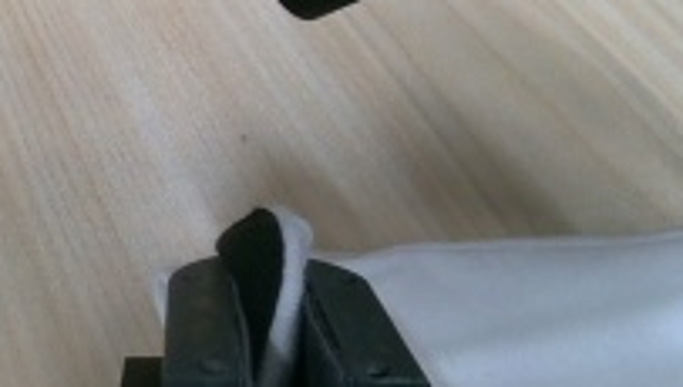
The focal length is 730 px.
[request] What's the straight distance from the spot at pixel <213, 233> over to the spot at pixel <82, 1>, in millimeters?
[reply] Estimated: 72 mm.
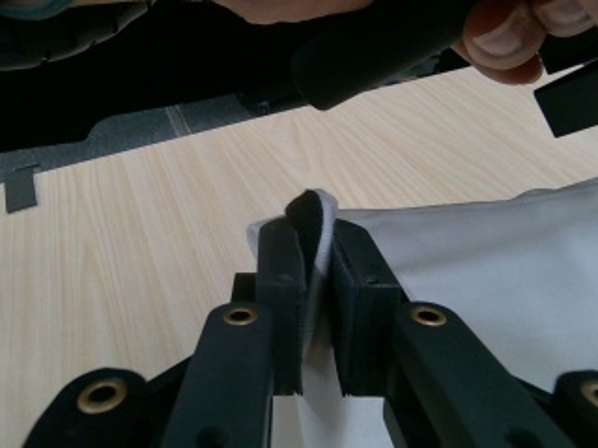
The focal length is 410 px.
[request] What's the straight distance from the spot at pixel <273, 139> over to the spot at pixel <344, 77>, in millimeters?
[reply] Estimated: 223 mm.
